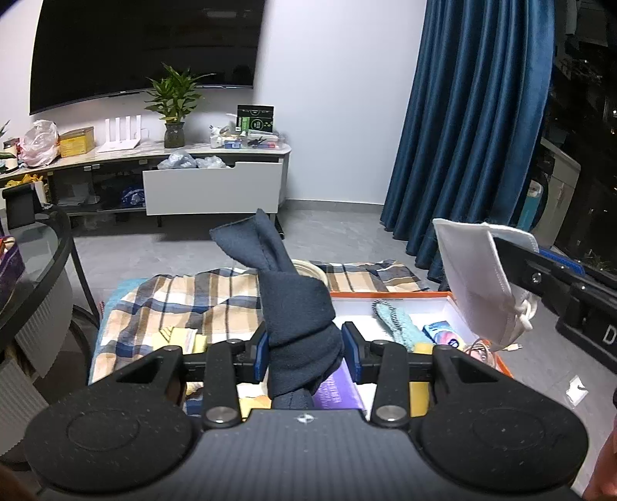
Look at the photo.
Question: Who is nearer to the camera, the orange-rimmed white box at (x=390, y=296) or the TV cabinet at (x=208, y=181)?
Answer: the orange-rimmed white box

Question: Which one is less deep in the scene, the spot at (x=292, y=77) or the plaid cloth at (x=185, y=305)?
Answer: the plaid cloth at (x=185, y=305)

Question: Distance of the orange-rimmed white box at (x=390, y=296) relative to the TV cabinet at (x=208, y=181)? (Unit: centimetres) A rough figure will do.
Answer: 79 cm

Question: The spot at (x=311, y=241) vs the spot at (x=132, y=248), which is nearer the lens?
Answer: the spot at (x=132, y=248)

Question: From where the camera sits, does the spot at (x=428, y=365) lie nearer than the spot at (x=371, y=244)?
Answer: yes

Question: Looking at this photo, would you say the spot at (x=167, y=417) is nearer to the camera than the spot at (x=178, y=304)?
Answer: yes

